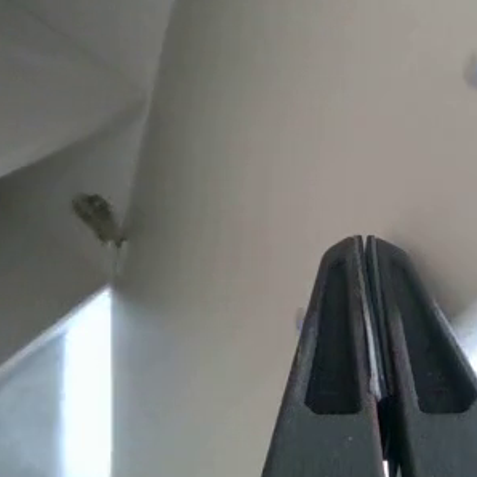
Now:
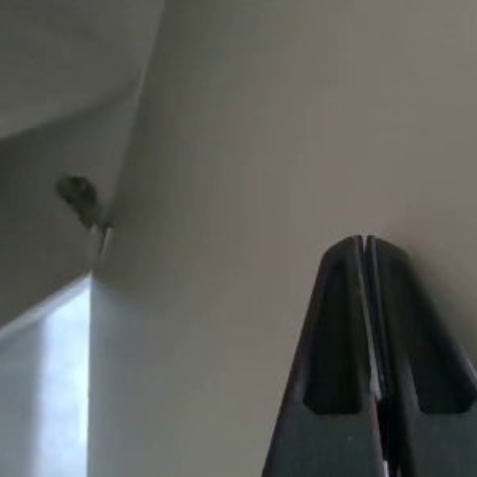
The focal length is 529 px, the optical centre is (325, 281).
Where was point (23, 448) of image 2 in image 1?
[51, 458]
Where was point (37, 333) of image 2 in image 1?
[61, 349]
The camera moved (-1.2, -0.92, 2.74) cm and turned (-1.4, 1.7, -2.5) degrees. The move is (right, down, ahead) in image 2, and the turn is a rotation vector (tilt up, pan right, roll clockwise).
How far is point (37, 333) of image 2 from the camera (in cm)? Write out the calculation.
Match in image 1: (61, 349)
Lens distortion: small
Corrected for the turn = (61, 349) rotated by (1.4, -1.7, 2.5) degrees = (39, 325)
Shift in y = 325 - 333 = -8 px, too small to triangulate
Depth ≈ 66.6 cm
